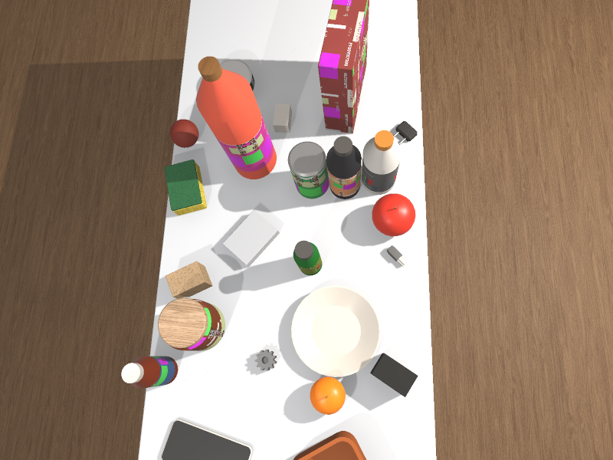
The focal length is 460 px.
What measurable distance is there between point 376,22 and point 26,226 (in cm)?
147.4

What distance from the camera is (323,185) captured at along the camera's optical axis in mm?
846

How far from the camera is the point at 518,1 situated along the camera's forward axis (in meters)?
1.76

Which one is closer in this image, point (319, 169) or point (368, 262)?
point (319, 169)

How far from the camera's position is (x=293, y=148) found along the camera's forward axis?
78.9 centimetres

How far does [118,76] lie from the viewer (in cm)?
185.4

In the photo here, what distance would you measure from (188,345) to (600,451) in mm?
1299

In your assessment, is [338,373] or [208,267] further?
[208,267]

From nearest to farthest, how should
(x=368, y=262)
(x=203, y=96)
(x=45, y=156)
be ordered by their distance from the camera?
1. (x=203, y=96)
2. (x=368, y=262)
3. (x=45, y=156)

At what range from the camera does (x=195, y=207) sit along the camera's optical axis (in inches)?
34.92

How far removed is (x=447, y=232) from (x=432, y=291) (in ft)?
0.69

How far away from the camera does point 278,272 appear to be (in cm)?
85.9

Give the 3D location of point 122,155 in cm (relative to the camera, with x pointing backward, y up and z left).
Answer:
(-175.6, 28.7, 70.6)

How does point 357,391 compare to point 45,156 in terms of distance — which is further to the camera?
point 45,156

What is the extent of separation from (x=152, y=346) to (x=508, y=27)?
66.70 inches

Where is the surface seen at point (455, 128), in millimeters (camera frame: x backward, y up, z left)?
(-1650, 367, -539)

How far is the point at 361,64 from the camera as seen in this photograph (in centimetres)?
83.8

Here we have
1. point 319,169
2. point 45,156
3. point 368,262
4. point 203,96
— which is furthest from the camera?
point 45,156

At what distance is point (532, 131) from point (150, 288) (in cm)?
146.0

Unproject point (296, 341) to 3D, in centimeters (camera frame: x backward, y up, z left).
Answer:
(-80.2, -19.6, 1.7)

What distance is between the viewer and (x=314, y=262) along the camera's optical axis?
76.8 centimetres

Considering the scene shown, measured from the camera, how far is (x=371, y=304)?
80.4 cm

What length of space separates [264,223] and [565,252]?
112.6 cm
